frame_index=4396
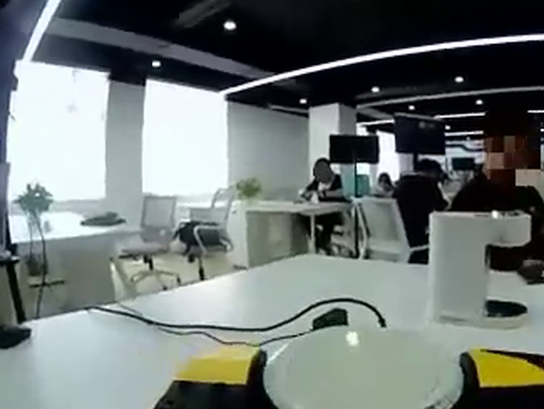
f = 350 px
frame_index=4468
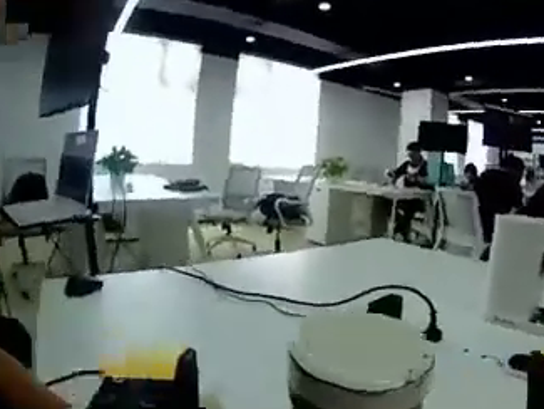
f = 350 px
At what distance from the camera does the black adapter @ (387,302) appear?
around 1.9ft
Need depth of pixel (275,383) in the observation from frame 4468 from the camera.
around 1.4ft
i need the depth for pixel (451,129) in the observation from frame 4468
around 12.6ft
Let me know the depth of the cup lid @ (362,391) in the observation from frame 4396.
around 0.3ft
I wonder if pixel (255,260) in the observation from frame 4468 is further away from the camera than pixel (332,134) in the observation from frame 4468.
nope
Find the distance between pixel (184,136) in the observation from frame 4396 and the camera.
around 18.3ft
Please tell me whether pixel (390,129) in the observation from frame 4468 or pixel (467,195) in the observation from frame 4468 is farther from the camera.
pixel (390,129) in the observation from frame 4468
